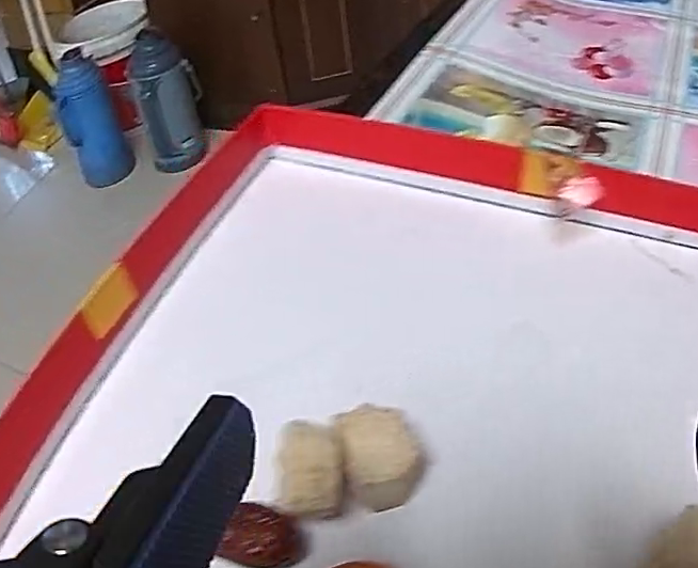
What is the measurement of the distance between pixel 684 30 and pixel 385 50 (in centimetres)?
125.8

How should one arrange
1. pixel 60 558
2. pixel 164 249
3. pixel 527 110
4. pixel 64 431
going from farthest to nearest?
pixel 527 110 > pixel 164 249 > pixel 64 431 > pixel 60 558

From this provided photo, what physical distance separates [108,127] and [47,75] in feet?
1.664

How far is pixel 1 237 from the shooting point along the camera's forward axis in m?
1.587

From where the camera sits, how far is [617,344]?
22.4cm

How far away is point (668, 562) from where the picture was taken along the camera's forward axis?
143mm

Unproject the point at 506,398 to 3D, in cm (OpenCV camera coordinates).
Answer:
(5.2, 3.9, 21.3)

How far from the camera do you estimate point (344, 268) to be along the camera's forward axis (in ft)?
0.860

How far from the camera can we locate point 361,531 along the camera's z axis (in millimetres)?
184

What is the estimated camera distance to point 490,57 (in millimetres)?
384

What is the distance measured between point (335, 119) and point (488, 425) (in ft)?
0.511

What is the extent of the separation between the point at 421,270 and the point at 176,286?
99mm

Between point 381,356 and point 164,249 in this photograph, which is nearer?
point 381,356

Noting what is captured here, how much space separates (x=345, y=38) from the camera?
61.00 inches

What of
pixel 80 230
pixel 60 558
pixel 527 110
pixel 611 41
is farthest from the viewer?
pixel 80 230

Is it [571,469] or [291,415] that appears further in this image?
[291,415]

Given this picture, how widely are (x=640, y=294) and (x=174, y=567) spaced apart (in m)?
0.211

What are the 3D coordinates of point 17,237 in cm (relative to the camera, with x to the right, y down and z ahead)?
(-88.2, -10.4, 157.6)

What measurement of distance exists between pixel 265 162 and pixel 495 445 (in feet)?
0.574

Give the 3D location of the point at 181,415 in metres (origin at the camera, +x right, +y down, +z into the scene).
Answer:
(-0.058, 0.045, 0.219)

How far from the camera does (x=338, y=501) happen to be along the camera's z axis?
0.176m

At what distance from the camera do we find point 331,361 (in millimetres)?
230

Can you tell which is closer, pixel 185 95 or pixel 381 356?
pixel 381 356
